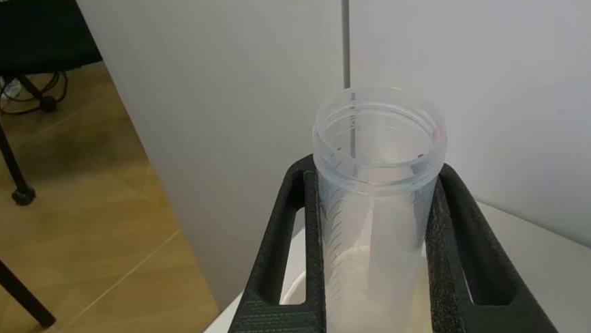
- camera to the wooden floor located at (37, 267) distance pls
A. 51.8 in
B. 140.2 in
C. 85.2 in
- A
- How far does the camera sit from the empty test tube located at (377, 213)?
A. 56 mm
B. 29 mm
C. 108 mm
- C
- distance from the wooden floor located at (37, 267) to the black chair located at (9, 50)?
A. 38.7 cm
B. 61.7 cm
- B
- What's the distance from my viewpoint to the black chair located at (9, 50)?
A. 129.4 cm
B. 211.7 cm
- A
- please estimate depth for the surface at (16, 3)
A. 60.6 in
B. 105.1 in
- A
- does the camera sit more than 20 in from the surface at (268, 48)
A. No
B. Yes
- A
